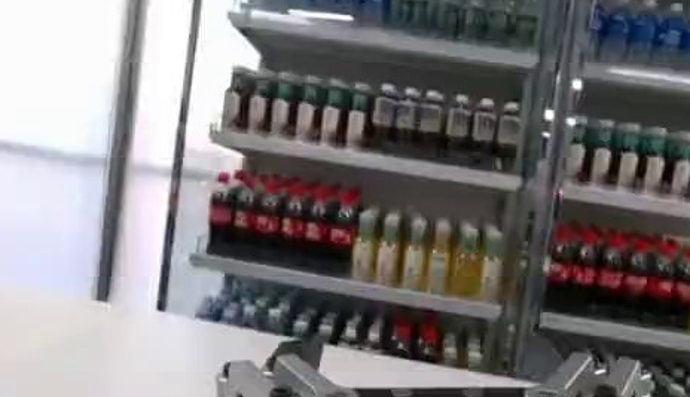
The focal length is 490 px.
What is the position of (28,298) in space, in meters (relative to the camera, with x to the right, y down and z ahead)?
(-0.430, 0.138, 0.712)

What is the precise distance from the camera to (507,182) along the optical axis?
131.0 centimetres

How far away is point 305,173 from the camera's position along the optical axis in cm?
170.9

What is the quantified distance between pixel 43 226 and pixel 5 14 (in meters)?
0.886

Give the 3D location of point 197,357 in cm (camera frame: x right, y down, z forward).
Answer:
(-17.0, 18.5, 58.2)

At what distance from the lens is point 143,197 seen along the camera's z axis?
216.4cm

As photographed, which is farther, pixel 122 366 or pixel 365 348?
pixel 365 348

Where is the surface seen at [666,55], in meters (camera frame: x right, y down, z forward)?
(0.923, -0.412, 1.329)

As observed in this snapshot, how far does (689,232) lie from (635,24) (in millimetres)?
716

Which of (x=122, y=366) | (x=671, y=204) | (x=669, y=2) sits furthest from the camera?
(x=669, y=2)

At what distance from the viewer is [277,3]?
1495mm

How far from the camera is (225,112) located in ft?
4.830

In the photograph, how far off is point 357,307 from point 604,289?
75.3 cm

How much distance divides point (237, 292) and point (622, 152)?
4.075 feet

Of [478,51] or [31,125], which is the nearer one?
[478,51]

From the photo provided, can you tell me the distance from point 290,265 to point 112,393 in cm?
92.7

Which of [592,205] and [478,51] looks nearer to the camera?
[478,51]

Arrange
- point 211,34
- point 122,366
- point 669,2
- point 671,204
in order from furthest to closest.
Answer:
point 211,34 > point 669,2 > point 671,204 > point 122,366

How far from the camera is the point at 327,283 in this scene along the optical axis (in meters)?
1.366

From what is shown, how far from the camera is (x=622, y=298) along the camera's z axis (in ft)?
4.205

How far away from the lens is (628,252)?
4.226ft

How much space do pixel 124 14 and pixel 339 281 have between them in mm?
1537

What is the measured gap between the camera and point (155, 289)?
2.132 meters
